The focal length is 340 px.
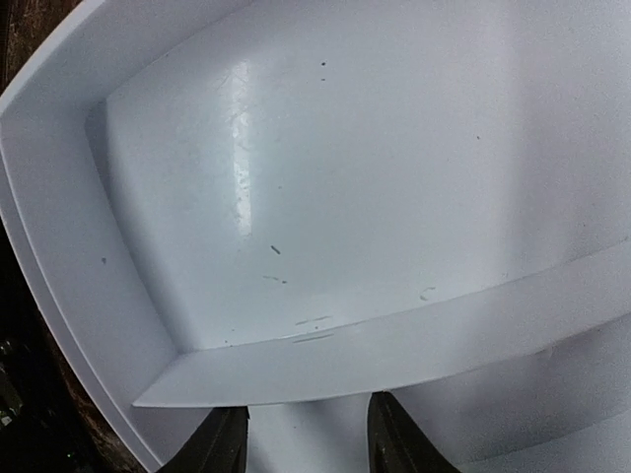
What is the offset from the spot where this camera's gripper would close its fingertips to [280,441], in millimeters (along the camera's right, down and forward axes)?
(-11, 34, 30)

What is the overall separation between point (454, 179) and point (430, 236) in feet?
0.054

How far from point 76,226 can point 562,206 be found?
14.8 cm

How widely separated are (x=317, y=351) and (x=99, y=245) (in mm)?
80

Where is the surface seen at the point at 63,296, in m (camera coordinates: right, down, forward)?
(-0.074, 0.018, 0.084)

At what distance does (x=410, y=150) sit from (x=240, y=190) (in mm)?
48

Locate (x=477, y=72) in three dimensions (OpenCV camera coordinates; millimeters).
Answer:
(43, -41, 71)

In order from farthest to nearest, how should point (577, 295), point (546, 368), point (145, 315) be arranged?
1. point (145, 315)
2. point (546, 368)
3. point (577, 295)

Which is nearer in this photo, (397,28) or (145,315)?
(397,28)

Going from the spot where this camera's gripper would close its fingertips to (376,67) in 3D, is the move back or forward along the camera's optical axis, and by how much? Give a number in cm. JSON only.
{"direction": "back", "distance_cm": 1.7}

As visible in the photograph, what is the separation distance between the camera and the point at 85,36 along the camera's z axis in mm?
63

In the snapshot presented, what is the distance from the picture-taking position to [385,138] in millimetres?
82

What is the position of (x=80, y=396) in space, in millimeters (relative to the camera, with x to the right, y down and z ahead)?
(-146, 103, 167)

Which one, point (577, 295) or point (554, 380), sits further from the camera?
point (554, 380)

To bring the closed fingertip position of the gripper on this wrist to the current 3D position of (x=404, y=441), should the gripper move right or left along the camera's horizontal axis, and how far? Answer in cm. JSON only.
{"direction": "right", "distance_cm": 2.2}

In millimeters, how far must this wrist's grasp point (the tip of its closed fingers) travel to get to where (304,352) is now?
18

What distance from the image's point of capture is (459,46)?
0.070 m

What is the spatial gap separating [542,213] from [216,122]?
95 mm

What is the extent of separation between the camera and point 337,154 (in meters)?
0.086

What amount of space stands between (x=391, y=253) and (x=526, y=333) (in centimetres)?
4.2

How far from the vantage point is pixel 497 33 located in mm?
66

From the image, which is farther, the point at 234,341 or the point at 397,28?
the point at 234,341

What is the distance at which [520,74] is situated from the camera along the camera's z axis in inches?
2.66

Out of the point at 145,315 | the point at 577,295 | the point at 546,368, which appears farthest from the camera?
the point at 145,315

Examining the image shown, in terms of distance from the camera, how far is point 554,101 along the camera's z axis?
0.067 m

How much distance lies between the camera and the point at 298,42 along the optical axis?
0.079 m

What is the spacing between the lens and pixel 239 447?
0.275 ft
